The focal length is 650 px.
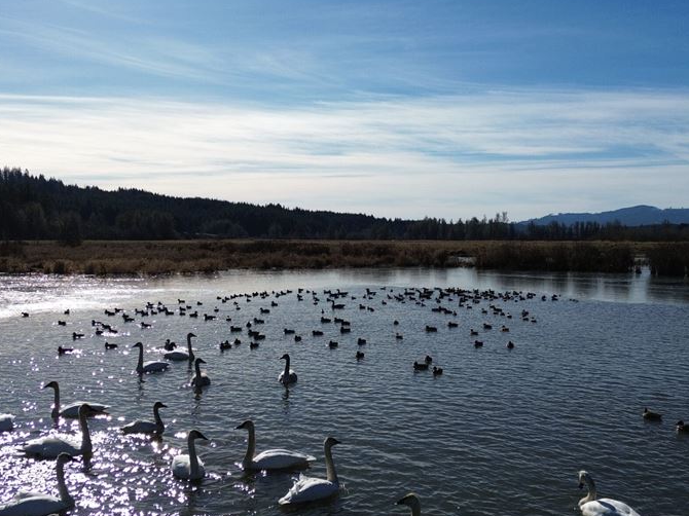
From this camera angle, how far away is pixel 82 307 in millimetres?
36062

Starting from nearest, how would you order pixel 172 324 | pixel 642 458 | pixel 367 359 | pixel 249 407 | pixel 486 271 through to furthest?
pixel 642 458 → pixel 249 407 → pixel 367 359 → pixel 172 324 → pixel 486 271

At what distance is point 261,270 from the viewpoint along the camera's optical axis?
2604 inches

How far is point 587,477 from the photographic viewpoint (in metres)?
11.1

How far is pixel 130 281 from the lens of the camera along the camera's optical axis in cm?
5252

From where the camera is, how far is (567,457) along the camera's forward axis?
13160 mm

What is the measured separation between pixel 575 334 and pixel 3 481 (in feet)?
75.1

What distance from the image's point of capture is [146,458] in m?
13.2

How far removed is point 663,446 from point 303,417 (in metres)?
8.11

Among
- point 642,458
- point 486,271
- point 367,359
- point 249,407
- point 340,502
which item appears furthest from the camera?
point 486,271

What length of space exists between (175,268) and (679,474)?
53.2 meters

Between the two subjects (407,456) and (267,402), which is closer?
(407,456)

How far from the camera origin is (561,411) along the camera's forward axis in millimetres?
16217

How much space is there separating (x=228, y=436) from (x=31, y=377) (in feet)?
27.9

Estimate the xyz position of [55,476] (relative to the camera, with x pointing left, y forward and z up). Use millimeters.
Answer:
(5412, 12186, -4090)

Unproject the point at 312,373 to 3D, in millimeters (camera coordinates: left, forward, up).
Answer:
(1031, 20683, -3697)

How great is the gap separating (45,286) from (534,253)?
149 ft

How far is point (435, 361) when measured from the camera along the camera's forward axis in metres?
22.8

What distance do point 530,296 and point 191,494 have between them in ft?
114

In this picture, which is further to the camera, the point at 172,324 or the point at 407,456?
the point at 172,324

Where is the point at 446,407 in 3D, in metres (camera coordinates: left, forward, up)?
(-2.63, 16.61, -3.85)

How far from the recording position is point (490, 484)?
11853mm

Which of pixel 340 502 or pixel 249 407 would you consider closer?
pixel 340 502
